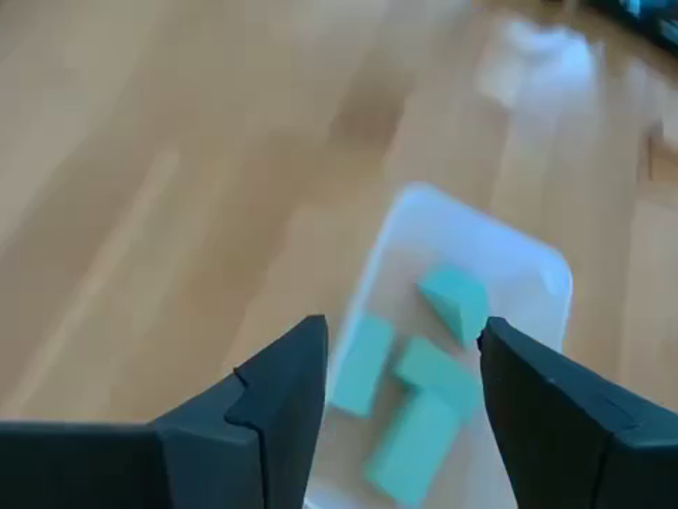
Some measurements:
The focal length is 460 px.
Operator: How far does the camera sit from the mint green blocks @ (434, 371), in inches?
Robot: about 11.8 inches
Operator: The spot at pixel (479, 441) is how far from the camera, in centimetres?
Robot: about 30.1 centimetres
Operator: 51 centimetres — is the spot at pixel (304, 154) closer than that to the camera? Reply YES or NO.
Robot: YES
